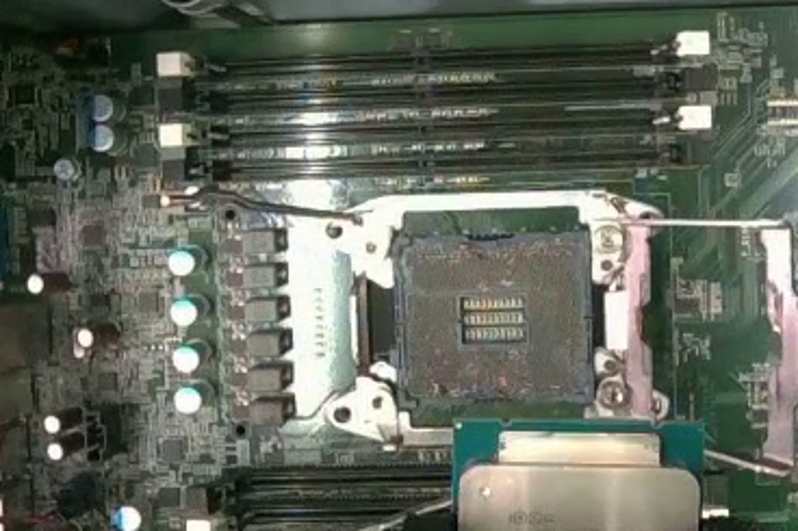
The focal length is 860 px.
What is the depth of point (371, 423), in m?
0.261
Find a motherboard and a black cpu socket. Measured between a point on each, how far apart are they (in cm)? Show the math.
Motherboard: at (315, 248), depth ~ 26.1 cm
Black cpu socket: at (493, 313), depth ~ 25.6 cm
Offset across the image ~ 5.8 cm
Depth offset = 26.1 - 25.6 = 0.5 cm
Straight-line distance = sqrt(offset across the image**2 + depth offset**2) = sqrt(5.8**2 + 0.5**2) = 5.8 cm
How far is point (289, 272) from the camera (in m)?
0.261
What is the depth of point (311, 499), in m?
0.262
